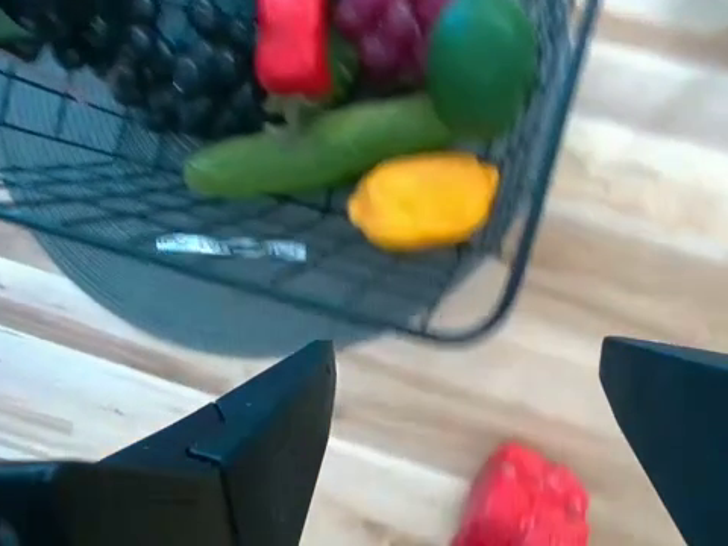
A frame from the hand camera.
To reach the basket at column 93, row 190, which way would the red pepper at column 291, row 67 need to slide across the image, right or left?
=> left
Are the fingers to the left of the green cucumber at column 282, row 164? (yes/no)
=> no
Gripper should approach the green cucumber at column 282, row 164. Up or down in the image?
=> up
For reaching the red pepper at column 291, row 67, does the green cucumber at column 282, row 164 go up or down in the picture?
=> up
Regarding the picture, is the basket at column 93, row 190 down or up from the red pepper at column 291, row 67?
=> down
